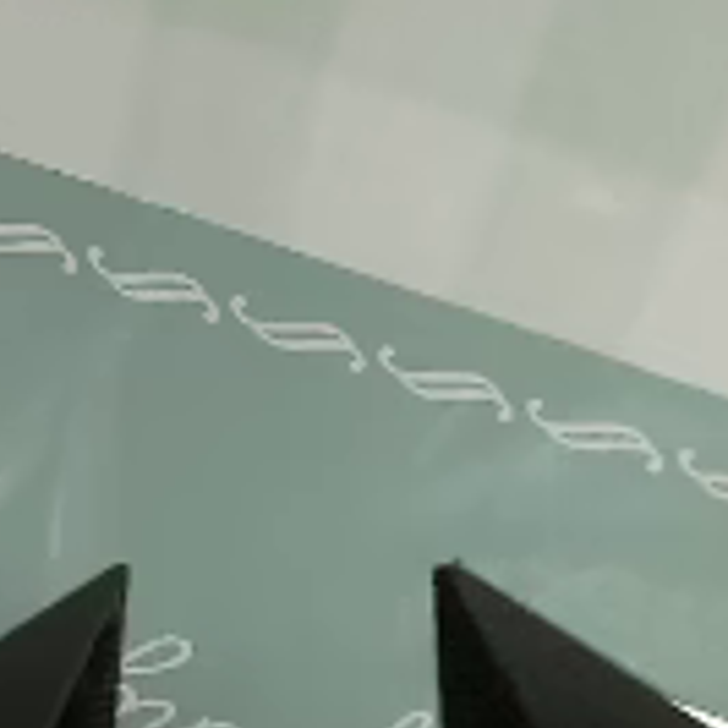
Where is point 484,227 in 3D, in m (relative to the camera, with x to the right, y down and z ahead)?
(0.026, -0.030, 0.274)

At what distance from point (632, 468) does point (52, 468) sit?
143 millimetres

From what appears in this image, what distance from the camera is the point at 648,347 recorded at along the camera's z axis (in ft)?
0.923

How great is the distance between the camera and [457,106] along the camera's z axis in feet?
0.862

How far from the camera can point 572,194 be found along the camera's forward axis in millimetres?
268

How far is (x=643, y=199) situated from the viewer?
267 millimetres

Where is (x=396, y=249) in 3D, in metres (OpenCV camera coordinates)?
(0.007, -0.025, 0.279)

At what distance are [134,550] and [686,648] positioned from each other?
0.459 feet

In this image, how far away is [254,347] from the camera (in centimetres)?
29.4

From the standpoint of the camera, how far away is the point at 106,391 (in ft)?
0.999

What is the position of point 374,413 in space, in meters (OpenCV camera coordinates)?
(0.002, 0.012, 0.297)

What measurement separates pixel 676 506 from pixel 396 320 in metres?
0.078

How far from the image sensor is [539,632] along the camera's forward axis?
169 mm

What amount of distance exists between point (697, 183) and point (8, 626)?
0.213 m

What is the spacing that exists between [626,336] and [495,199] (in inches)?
1.68

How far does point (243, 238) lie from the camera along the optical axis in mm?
283

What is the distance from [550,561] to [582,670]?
0.153 metres

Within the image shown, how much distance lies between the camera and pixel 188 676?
1.100 ft
